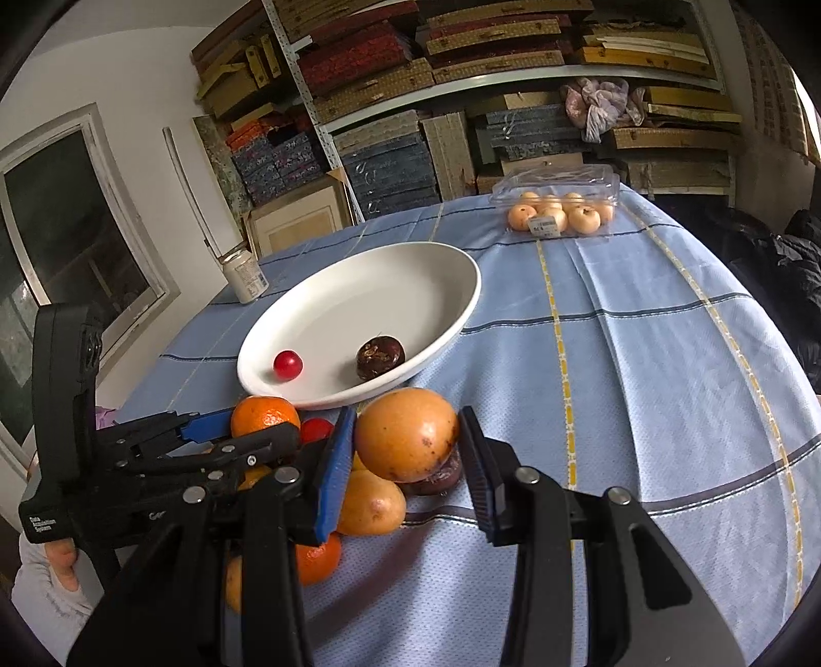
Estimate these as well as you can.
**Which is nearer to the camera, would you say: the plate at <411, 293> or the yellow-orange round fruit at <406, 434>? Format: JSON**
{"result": "yellow-orange round fruit"}

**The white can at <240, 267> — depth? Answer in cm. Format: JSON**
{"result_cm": 48.1}

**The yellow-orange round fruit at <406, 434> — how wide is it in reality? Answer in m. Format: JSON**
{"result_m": 0.034}

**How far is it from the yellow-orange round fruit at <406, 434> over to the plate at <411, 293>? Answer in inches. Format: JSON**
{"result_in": 9.9}

